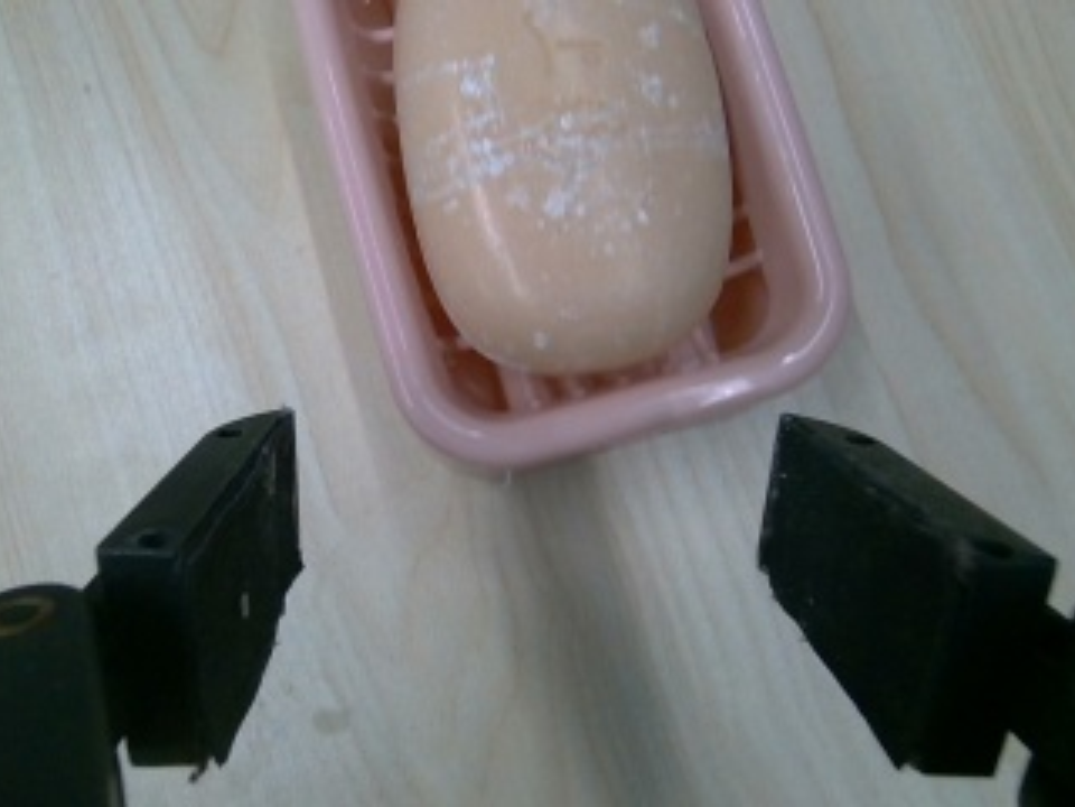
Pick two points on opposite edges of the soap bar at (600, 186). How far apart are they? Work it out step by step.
Actual size ≈ 5.7 cm
Edge pixels: (408, 186), (730, 186)
Size in the image = 730 - 408 = 322 px
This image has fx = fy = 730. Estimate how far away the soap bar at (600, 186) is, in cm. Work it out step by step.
Distance = focal length · actual size / size in the image = 730 · 5.7 / 322 = 12.9 cm
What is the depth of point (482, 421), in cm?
12.9
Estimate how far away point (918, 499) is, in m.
0.072
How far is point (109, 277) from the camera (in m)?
0.171
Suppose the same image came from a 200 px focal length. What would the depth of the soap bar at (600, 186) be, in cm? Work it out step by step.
Distance = focal length · actual size / size in the image = 200 · 5.7 / 322 = 3.5 cm
